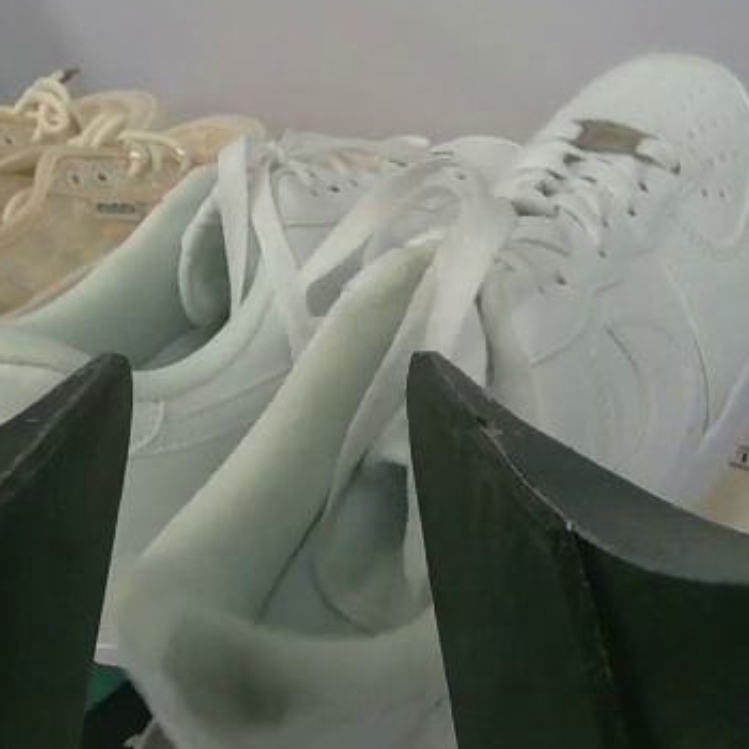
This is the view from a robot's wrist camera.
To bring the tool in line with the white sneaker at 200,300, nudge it left.
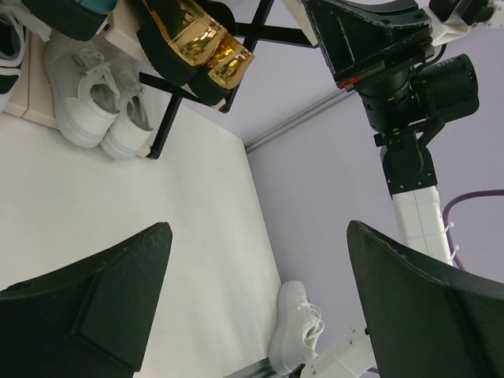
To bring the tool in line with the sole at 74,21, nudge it left.
